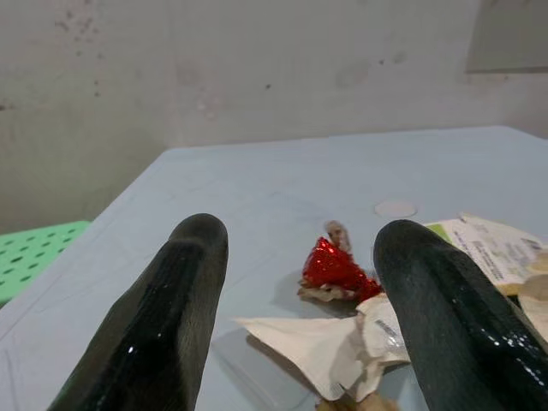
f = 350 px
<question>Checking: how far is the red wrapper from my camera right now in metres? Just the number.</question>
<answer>0.250</answer>
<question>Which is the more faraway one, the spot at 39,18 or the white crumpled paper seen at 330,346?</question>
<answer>spot at 39,18</answer>
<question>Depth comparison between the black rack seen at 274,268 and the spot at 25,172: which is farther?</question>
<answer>Can't see any black rack.</answer>
